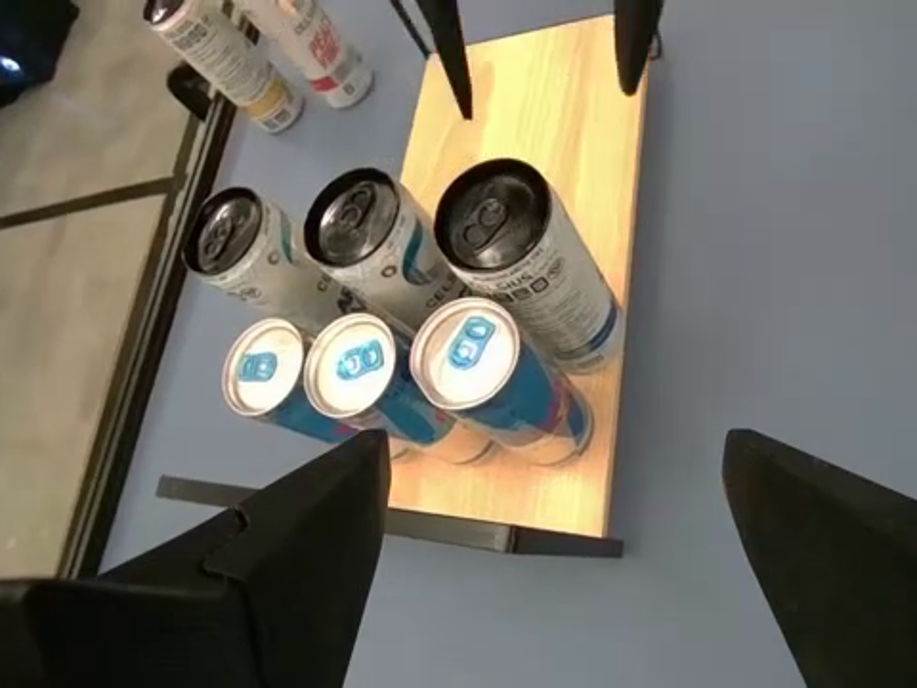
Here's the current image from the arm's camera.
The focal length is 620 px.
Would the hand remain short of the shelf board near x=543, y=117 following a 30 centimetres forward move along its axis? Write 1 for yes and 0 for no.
1
